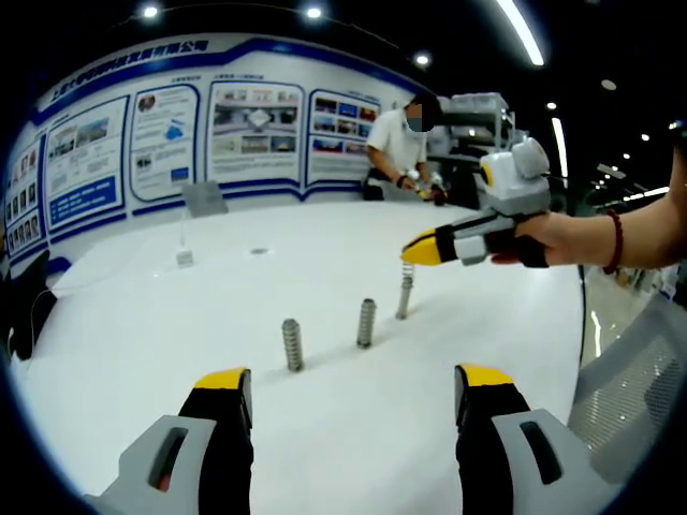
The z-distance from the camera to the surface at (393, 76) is 2.28 m.
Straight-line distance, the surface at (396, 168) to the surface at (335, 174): 1.17 m.
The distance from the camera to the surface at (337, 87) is 1.98 m.
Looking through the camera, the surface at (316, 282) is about 0.37 m away.
